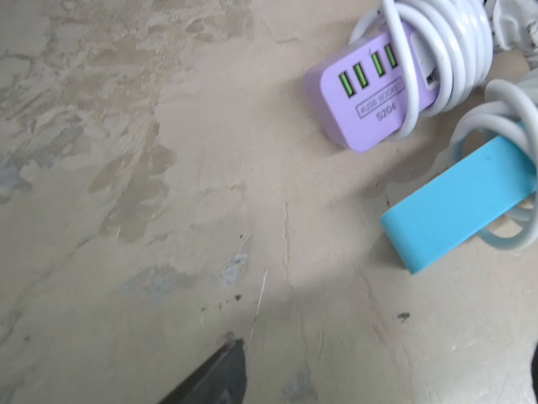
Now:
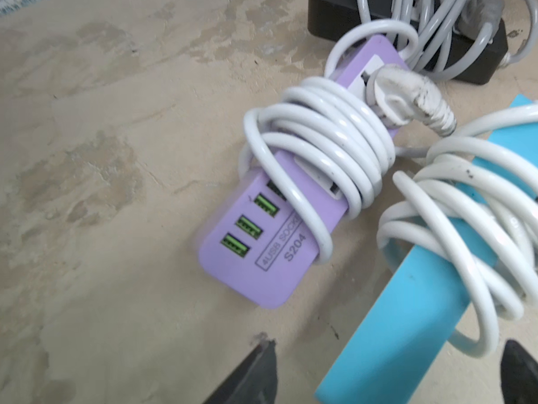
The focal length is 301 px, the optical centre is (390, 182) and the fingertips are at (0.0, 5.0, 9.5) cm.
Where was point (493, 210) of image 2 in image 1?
out of view
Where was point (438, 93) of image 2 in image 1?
out of view
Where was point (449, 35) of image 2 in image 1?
out of view
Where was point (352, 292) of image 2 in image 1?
[409, 177]
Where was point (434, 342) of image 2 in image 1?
[492, 211]
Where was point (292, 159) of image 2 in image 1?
[409, 34]
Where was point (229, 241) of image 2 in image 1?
[343, 79]
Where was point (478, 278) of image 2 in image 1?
out of view
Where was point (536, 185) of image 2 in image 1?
out of view
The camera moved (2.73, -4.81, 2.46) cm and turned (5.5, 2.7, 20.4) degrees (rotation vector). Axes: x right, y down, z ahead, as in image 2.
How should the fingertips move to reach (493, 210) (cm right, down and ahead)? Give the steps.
Same point in image 1: out of view, so can't triangulate
Estimated depth ~ 11.6 cm
Right of the camera = (x - centre x) * depth / focal length = (493 - 390) * 11.6 / 301 = 4.0 cm
Down from the camera = (y - centre y) * depth / focal length = (210 - 182) * 11.6 / 301 = 1.1 cm
Offset = (right, down, depth) - fingertips = (4.0, 1.1, 11.6) - (0.0, 5.0, 9.5) = (4.0, -3.9, 2.1) cm
Between the fingers? no
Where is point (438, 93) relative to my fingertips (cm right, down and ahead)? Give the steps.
Same point in image 1: out of view, so can't triangulate
Estimated depth ~ 16.6 cm
Right of the camera ~ 2.6 cm
Down from the camera ~ -4.6 cm
Offset = (right, down, depth) - fingertips = (2.6, -4.6, 16.6) - (0.0, 5.0, 9.5) = (2.6, -9.6, 7.1) cm
Between the fingers? no
